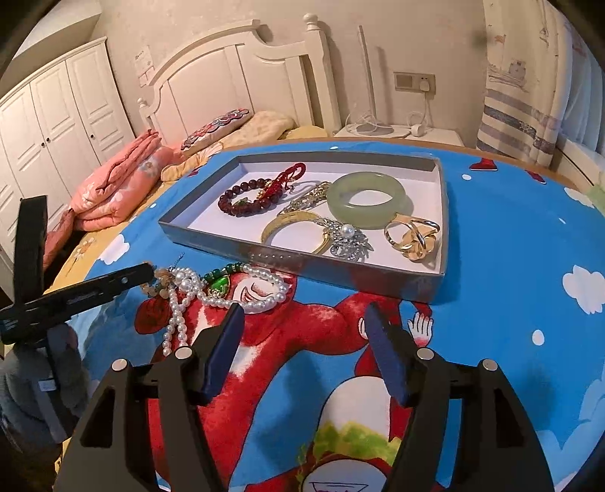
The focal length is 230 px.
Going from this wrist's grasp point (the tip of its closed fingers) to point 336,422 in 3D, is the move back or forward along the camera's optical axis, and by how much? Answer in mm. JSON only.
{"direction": "back", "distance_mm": 28}

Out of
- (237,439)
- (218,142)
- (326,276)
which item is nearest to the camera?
(237,439)

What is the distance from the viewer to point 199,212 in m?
0.286

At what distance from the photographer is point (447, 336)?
4.73 inches

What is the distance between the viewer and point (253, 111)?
1050 mm

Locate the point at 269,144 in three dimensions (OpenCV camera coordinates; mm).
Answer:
(-67, -204, 416)

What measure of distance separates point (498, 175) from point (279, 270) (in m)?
0.313

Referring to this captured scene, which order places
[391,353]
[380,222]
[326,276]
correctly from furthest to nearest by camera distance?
[380,222], [326,276], [391,353]

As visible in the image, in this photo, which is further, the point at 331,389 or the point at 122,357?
the point at 122,357

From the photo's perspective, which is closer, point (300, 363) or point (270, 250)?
point (300, 363)

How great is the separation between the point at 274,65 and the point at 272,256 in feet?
3.531

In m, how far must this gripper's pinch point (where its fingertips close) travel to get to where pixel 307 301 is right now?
0.036

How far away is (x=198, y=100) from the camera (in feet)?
3.604

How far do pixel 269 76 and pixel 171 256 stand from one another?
1.039m

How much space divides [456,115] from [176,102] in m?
1.616

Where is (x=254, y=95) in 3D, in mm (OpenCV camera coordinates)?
(-254, -785, 977)

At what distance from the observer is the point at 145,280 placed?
18.8 centimetres

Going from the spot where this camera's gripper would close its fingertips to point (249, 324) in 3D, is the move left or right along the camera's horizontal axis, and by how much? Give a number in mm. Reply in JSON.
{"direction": "left", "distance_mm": 40}

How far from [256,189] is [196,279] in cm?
15.6

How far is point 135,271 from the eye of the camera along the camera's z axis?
17.6 centimetres

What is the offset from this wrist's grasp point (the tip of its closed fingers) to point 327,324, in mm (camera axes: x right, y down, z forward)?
(14, 12, 19)

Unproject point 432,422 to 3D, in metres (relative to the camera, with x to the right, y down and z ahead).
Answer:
(0.034, 0.046, 0.043)

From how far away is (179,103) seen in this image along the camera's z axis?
115.9cm

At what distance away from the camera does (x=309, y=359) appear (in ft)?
0.436

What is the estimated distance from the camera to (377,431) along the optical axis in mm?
92

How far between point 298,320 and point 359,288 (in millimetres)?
48

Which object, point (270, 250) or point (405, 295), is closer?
point (405, 295)
